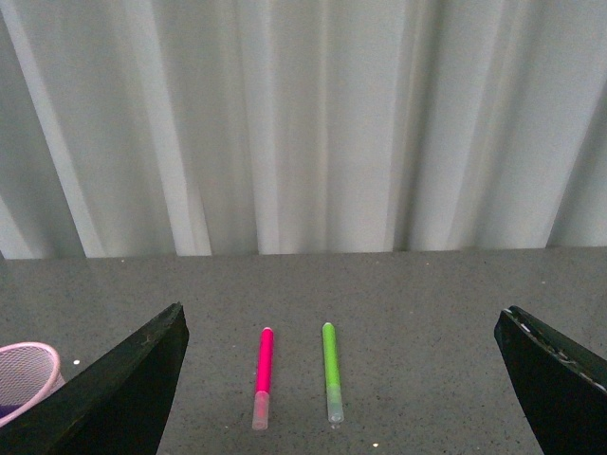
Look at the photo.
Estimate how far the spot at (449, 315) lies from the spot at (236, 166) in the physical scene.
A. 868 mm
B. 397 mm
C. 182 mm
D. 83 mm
B

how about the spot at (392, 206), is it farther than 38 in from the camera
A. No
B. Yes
A

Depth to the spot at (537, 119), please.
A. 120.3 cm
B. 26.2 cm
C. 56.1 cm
C

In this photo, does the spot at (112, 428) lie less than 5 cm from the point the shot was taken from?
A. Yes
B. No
B

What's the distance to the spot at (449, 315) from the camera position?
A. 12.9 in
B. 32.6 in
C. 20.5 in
C

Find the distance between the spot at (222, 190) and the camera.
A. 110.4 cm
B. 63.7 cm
B

